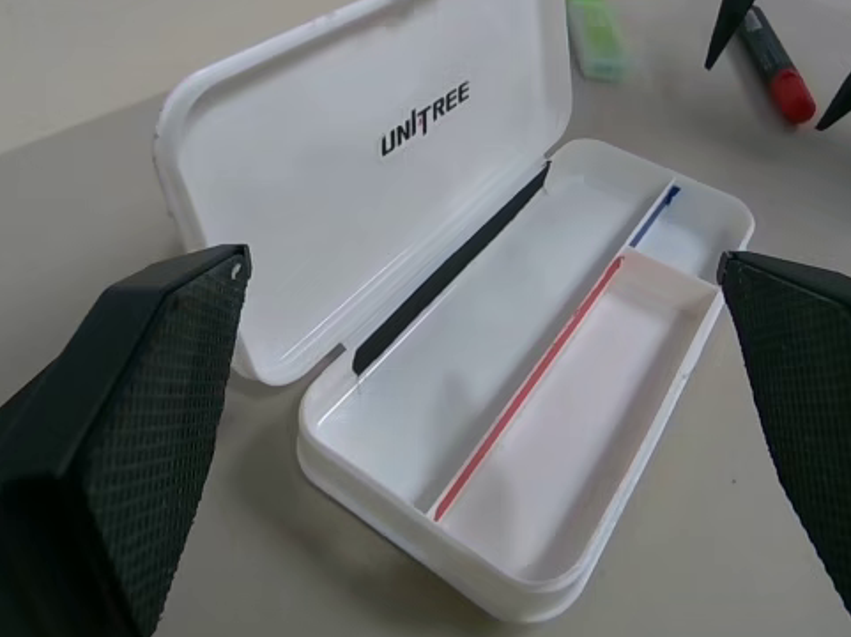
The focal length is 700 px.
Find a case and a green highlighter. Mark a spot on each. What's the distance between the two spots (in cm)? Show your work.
Case: pixel (503, 303), depth ≈ 21.9 cm
Green highlighter: pixel (593, 29), depth ≈ 37.2 cm
Difference in the image plane ≈ 14.6 cm
Depth difference = 37.2 - 21.9 = 15.3 cm
Total distance = sqrt(difference in the image plane^2 + depth difference^2) = sqrt(14.6^2 + 15.3^2) = 21.1 cm
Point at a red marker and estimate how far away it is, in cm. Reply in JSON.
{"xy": [786, 87], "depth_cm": 33.9}
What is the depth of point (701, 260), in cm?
25.0
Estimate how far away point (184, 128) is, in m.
0.116
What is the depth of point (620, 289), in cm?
22.6
